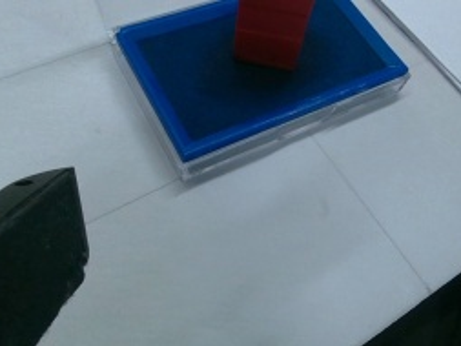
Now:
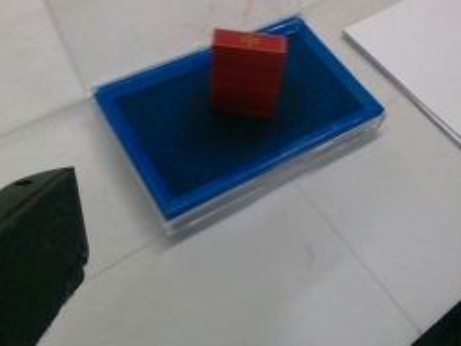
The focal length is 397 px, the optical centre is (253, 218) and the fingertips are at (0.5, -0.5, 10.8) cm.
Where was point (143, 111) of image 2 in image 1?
[164, 54]
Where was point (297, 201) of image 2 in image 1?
[315, 155]
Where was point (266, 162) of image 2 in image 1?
[287, 113]
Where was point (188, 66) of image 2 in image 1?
[213, 13]
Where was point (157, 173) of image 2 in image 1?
[176, 116]
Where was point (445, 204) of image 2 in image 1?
out of view
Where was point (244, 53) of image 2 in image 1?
[272, 4]
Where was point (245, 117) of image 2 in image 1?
[267, 67]
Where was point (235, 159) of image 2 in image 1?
[256, 107]
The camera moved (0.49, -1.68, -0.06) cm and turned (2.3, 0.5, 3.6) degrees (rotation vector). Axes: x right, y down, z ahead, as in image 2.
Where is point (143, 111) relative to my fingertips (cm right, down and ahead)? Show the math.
Same point in image 1: (164, 54)
Lens distortion: small
With the camera's turn undone = (164, 54) rotated by (-2.3, -0.5, -3.6) degrees = (152, 78)
Disparity in y = 78 - 111 = -33 px
Pixels from centre = 78 - 218 = -140 px
Depth = (focal length * move down - pixels from centre * move ahead) / disparity = (397 * (-1.68) - (-140) * (-0.06)) / (-33) = (-666.96 - 8.4) / (-33) = -675.36 / (-33) = 20.5 cm
Right of the camera = (x - centre x) * depth / focal length = (143 - 253) * 20.5 / 397 = -5.7 cm
Down from the camera = (y - centre y) * depth / focal length = (111 - 218) * 20.5 / 397 = -5.5 cm
Offset = (right, down, depth) - fingertips = (-5.7, -5.5, 20.5) - (0.5, -0.5, 10.8) = (-6.2, -5.0, 9.7) cm
Is that point where the fingertips would close? no
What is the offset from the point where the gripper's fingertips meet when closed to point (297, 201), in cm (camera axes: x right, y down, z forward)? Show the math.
Same point in image 1: (315, 155)
Lens distortion: small
With the camera's turn undone = (315, 155) rotated by (-2.3, -0.5, -3.6) degrees = (308, 168)
Disparity in y = 168 - 201 = -33 px
Pixels from centre = 168 - 218 = -50 px
Depth = (focal length * move down - pixels from centre * move ahead) / disparity = (397 * (-1.68) - (-50) * (-0.06)) / (-33) = (-666.96 - 3) / (-33) = -669.96 / (-33) = 20.3 cm
Right of the camera = (x - centre x) * depth / focal length = (297 - 253) * 20.3 / 397 = 2.2 cm
Down from the camera = (y - centre y) * depth / focal length = (201 - 218) * 20.3 / 397 = -0.9 cm
Offset = (right, down, depth) - fingertips = (2.2, -0.9, 20.3) - (0.5, -0.5, 10.8) = (1.7, -0.4, 9.5) cm
Is that point where the fingertips would close? no
